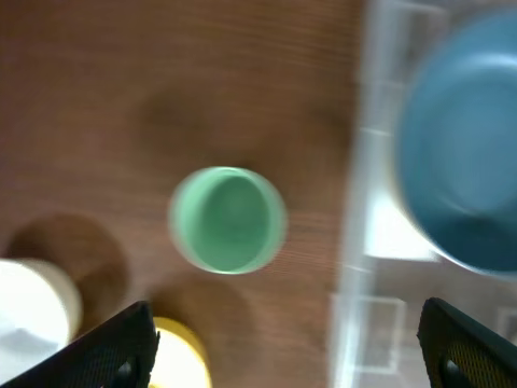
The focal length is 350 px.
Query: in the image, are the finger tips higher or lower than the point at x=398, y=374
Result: Higher
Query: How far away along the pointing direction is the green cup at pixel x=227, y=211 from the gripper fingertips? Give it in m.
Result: 0.220 metres
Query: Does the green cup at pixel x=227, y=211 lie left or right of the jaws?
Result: Left
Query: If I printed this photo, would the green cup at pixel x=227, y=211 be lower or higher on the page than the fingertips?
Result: Higher
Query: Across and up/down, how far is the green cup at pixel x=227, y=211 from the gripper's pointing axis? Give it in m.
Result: Left: 0.060 metres; down: 0.088 metres
